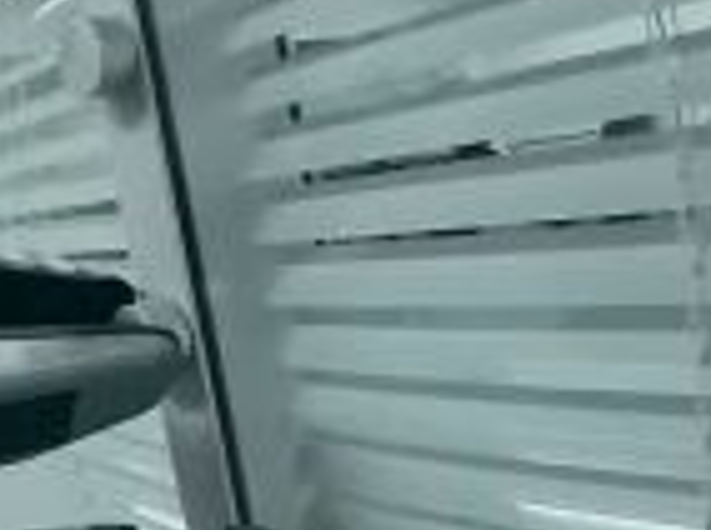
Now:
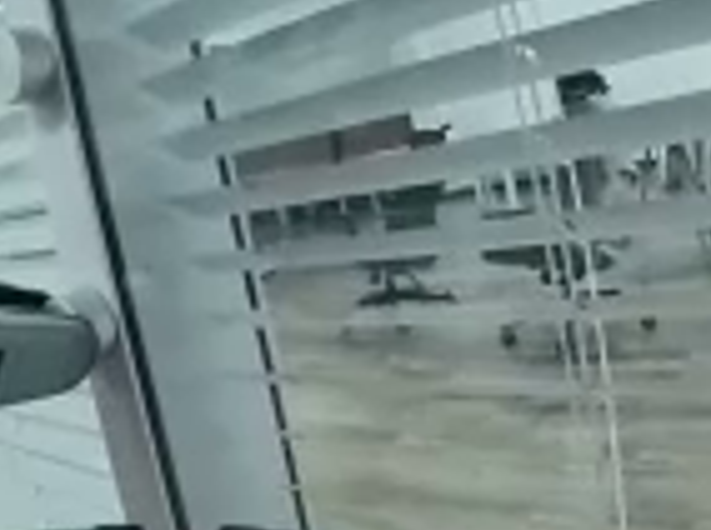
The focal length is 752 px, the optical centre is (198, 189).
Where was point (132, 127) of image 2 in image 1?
[215, 120]
